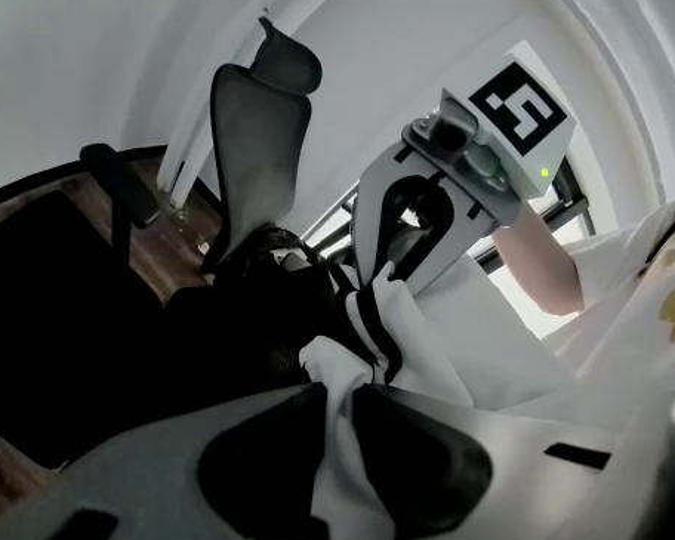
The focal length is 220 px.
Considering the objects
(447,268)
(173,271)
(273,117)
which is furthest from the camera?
(173,271)

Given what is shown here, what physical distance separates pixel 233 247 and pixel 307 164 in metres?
0.615

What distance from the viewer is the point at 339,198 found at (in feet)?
3.607

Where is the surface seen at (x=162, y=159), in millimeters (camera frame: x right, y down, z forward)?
(-1183, -758, 1194)

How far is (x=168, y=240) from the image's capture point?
1.063 meters

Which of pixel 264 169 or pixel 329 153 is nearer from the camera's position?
pixel 264 169

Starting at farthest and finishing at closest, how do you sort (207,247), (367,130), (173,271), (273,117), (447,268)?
(207,247) > (173,271) > (367,130) > (273,117) > (447,268)

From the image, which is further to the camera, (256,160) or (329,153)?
(329,153)

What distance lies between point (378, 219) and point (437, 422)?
116 mm

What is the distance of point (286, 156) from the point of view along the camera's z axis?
771 millimetres

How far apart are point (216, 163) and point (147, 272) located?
2.679 feet

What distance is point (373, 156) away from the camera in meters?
0.961

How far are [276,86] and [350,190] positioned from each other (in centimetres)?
60.0

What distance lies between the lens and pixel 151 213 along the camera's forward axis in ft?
1.353

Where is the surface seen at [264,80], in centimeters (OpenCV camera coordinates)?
(-18.9, -49.4, 46.5)

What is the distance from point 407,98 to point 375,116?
0.530 ft

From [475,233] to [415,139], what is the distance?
7.6 cm

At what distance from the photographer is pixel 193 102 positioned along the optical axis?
825 millimetres

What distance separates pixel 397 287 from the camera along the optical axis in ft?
0.435

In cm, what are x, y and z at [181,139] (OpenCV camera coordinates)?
(-81.4, -68.6, 93.4)

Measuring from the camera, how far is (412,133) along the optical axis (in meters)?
0.139

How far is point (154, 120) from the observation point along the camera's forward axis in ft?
3.119

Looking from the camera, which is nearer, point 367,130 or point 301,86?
point 301,86
